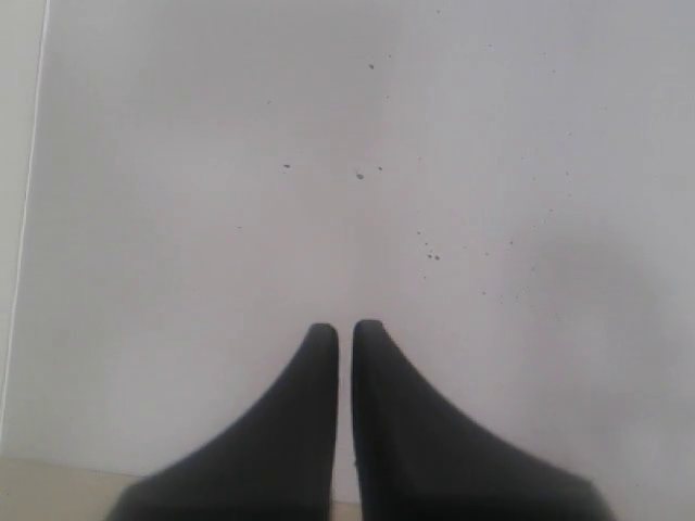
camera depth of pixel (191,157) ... 367 millimeters
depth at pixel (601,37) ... 393 millimeters
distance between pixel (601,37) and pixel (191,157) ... 307 millimeters
